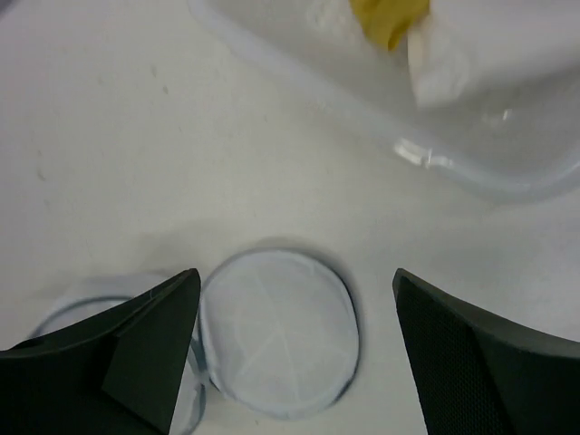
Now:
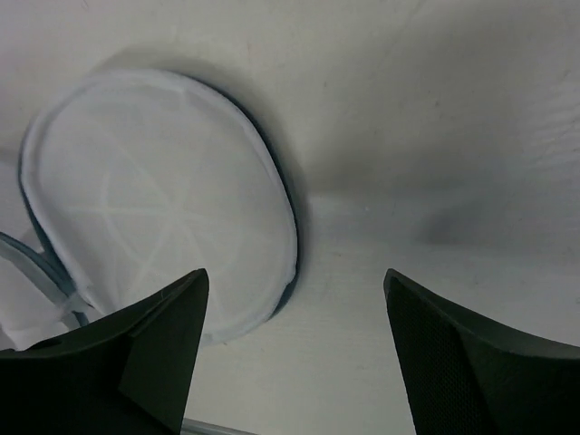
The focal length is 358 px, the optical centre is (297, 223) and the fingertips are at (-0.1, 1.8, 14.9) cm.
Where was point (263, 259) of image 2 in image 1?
[334, 363]
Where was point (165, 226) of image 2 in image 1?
[271, 335]
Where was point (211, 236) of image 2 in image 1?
[302, 345]
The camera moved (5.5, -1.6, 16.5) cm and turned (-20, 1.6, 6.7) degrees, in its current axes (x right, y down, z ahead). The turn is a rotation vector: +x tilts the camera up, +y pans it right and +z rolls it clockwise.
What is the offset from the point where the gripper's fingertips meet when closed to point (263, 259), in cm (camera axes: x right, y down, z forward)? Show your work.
Same point in image 1: (334, 363)
Lens distortion: small
With the camera's turn undone = (334, 363) rotated by (20, -1.6, -6.7) degrees = (330, 227)
Disparity in x = 330 - 263 = 67 px
Pixels from centre = 330 - 297 = 33 px
Depth = (focal length · move right - pixels from centre · move ahead) / disparity = (358 · 5.5 - 33 · 16.5) / 67 = (1969 - 544.5) / 67 = 1424.5 / 67 = 21.3 cm
Right of the camera = (x - centre x) · depth / focal length = (263 - 297) · 21.3 / 358 = -2.0 cm
Down from the camera = (y - centre y) · depth / focal length = (259 - 223) · 21.3 / 358 = 2.1 cm
From the fingertips = (right, down, depth) - fingertips = (-2.0, 2.1, 21.3) - (-0.1, 1.8, 14.9) = (-1.9, 0.3, 6.4) cm
If I closed now, would that point be between the fingertips? no
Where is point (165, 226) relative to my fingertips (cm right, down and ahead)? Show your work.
Same point in image 1: (271, 335)
Lens distortion: small
With the camera's turn undone = (271, 335) rotated by (20, -1.6, -6.7) degrees = (268, 210)
Disparity in x = 268 - 165 = 103 px
Pixels from centre = 268 - 297 = -29 px
Depth = (focal length · move right - pixels from centre · move ahead) / disparity = (358 · 5.5 - (-29) · 16.5) / 103 = (1969 - (-478.5)) / 103 = 2447.5 / 103 = 23.8 cm
Right of the camera = (x - centre x) · depth / focal length = (165 - 297) · 23.8 / 358 = -8.8 cm
Down from the camera = (y - centre y) · depth / focal length = (226 - 223) · 23.8 / 358 = 0.2 cm
From the fingertips = (right, down, depth) - fingertips = (-8.8, 0.2, 23.8) - (-0.1, 1.8, 14.9) = (-8.7, -1.6, 8.9) cm
If I closed now, would that point be between the fingertips? no
